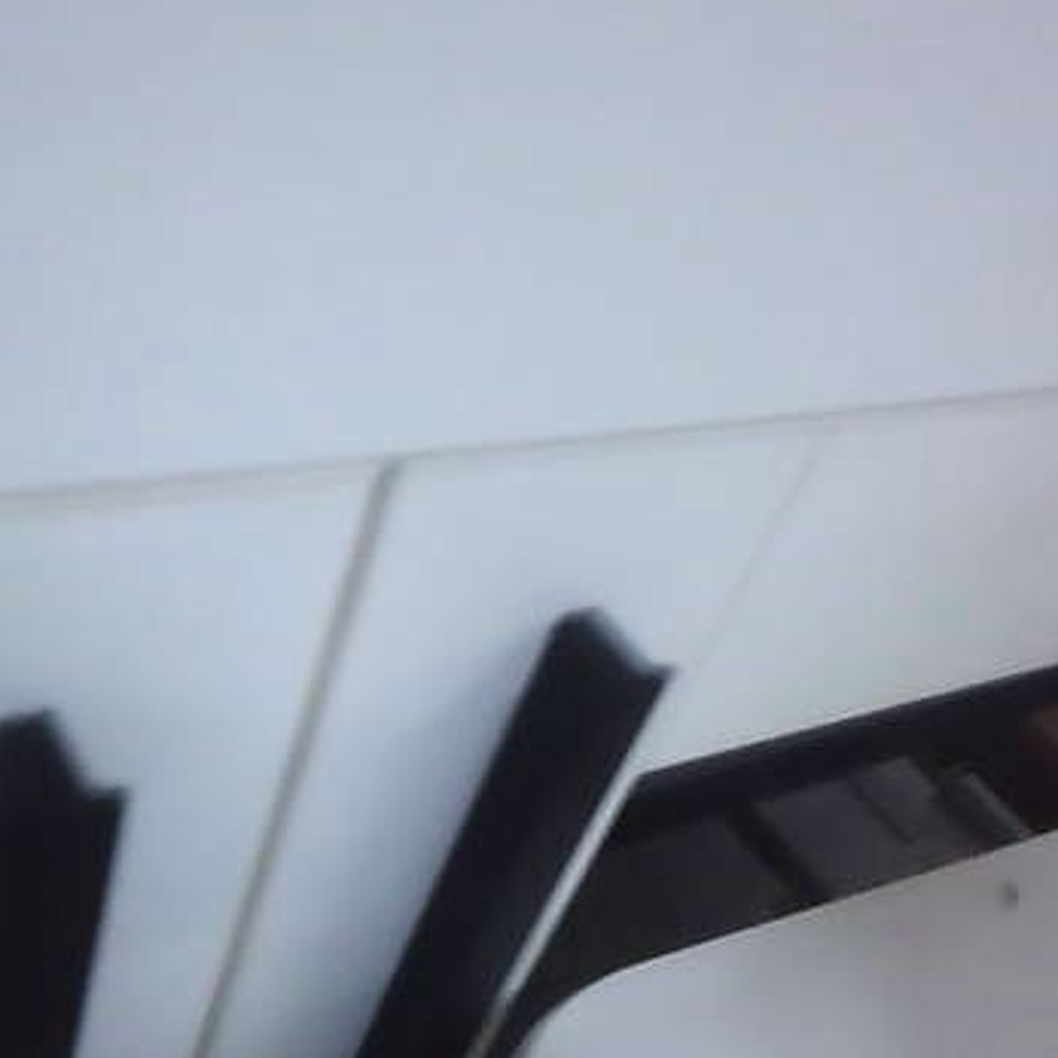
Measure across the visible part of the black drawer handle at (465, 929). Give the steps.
Actual size ~ 1.4 cm
Opposite edges: (426, 910), (513, 954)
Size in the image = sqrt((513 - 426)**2 + (954 - 910)**2) = 97 px
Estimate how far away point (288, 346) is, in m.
0.123
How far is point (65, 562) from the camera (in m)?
0.127
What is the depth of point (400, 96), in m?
0.111
